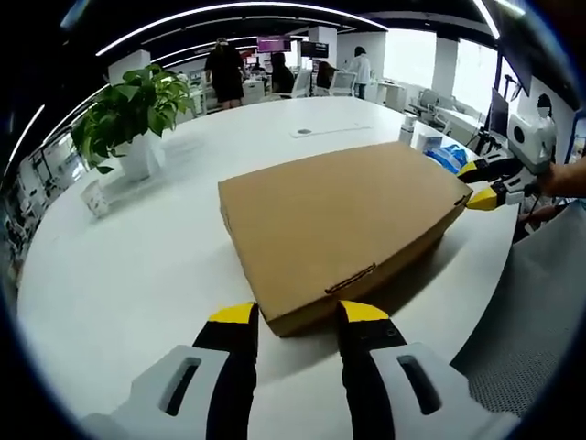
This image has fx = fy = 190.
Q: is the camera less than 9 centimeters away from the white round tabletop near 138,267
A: No.
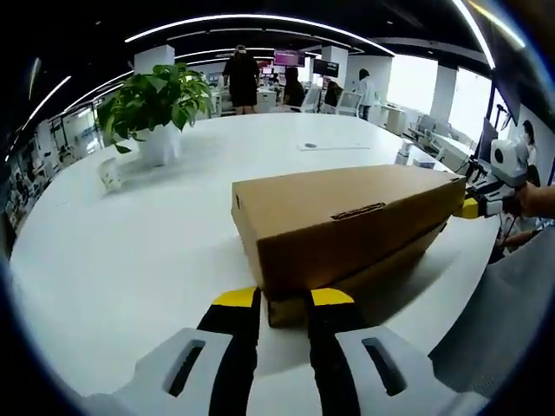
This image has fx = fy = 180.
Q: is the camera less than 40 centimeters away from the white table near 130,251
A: Yes.
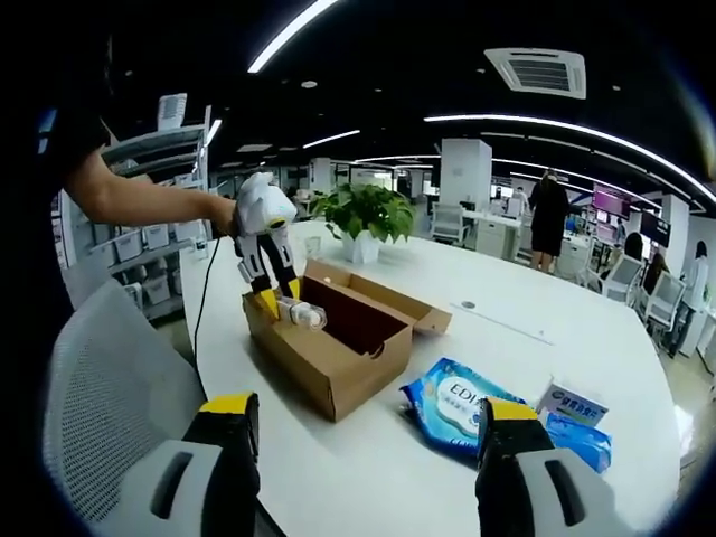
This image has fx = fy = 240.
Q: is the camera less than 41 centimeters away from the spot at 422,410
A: Yes.
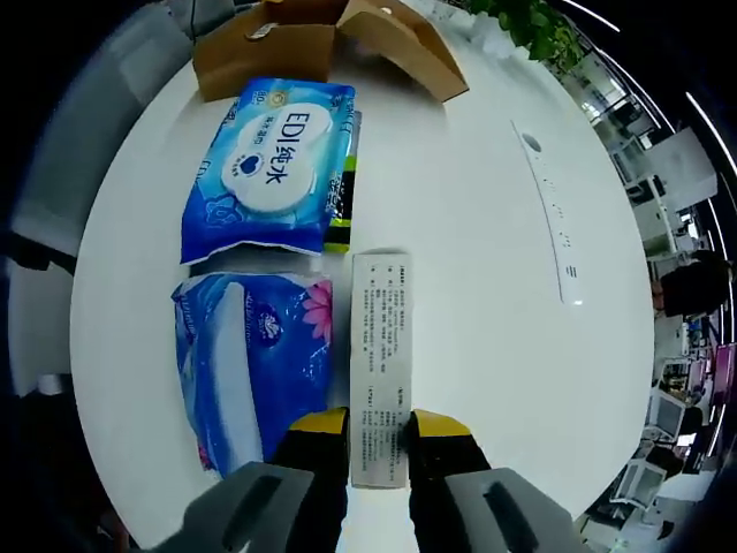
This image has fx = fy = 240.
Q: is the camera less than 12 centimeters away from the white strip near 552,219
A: No.
